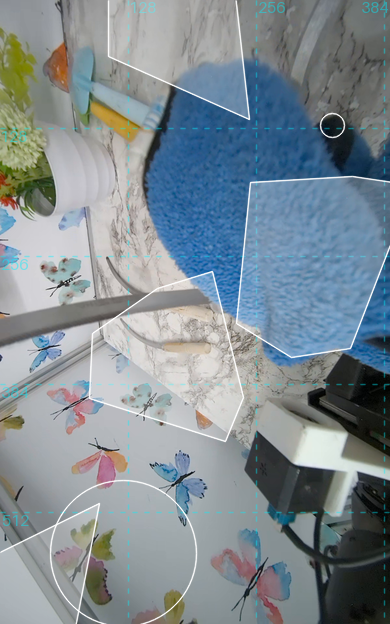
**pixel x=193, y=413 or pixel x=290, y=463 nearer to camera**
pixel x=290, y=463

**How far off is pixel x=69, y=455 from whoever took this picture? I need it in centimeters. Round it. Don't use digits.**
fifty-four centimetres

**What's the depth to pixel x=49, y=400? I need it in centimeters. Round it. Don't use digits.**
sixty-one centimetres

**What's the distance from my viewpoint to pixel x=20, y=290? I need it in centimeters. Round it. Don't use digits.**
forty-nine centimetres

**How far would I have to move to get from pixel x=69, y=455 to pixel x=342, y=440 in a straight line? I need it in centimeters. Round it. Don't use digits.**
sixty-four centimetres

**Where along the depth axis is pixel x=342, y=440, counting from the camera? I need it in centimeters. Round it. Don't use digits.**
ten centimetres

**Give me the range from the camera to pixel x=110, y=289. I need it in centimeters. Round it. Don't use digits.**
fifty-seven centimetres

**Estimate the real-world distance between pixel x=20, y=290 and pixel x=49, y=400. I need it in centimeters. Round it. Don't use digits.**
thirty-three centimetres

